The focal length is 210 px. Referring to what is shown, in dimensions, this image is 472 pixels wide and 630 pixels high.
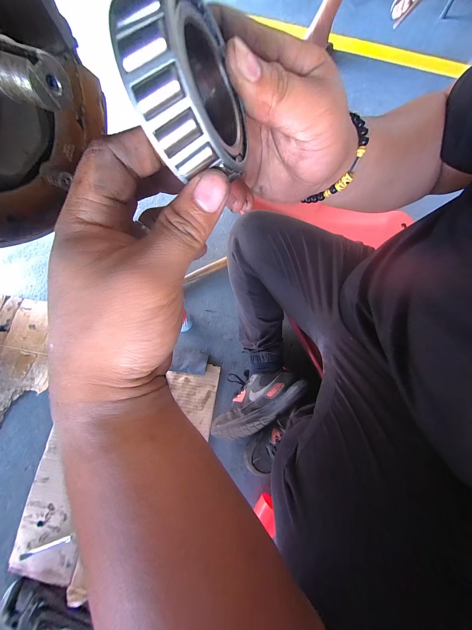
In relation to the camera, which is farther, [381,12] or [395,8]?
[381,12]

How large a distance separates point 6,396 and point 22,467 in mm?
216

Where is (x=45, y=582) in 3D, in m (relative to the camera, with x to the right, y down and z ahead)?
(-0.462, 0.648, 0.509)

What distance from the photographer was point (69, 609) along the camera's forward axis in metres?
0.481

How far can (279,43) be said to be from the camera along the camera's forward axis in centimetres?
11.8

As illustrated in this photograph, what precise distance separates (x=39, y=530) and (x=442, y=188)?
1089 millimetres

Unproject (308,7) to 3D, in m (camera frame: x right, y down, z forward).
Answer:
(0.393, -1.658, 1.134)

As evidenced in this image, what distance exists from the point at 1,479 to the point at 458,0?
2715mm

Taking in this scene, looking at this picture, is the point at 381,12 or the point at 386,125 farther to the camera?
the point at 381,12

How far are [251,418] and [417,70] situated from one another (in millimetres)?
1620

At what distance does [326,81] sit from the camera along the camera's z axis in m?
0.119

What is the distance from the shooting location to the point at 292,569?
0.520 feet

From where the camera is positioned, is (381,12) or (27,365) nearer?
(27,365)

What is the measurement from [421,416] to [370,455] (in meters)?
0.063

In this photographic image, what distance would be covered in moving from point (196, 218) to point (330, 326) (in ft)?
1.215

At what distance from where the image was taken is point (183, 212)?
94 millimetres

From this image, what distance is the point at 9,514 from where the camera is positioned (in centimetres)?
56.8

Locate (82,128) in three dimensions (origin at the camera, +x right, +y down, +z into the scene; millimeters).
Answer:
(-194, -235, 265)

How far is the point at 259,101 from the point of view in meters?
0.110

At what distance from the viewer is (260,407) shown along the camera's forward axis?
52.6 cm

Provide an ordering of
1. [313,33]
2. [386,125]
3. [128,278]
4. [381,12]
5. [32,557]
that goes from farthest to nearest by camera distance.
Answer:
[381,12]
[313,33]
[32,557]
[386,125]
[128,278]

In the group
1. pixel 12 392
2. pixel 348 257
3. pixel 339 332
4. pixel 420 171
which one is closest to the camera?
pixel 420 171

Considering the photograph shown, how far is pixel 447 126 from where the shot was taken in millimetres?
224
